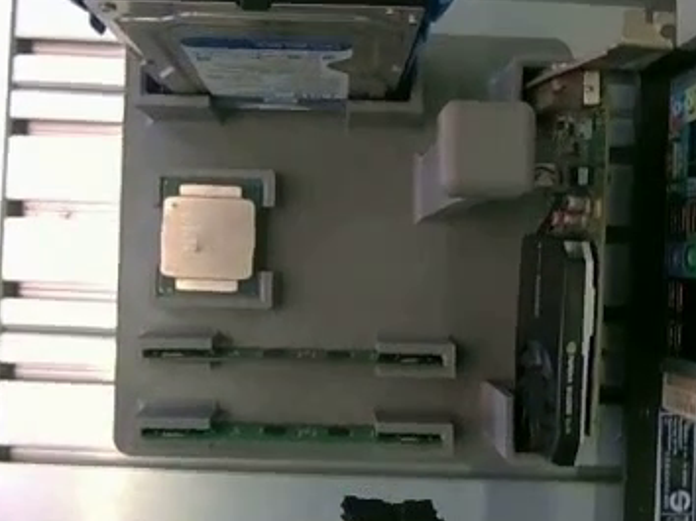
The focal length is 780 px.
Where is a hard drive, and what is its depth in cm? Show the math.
Position in the image: (238, 16)
Opposite edges: (80, 4), (429, 25)
Size in the image = sqrt((429 - 80)**2 + (25 - 4)**2) = 350 px
Real size ~ 10.6 cm
Distance = focal length * real size / size in the image = 780 * 10.6 / 350 = 23.6 cm
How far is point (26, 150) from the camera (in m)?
0.379
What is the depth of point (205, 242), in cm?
35.8
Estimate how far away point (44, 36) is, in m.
0.380
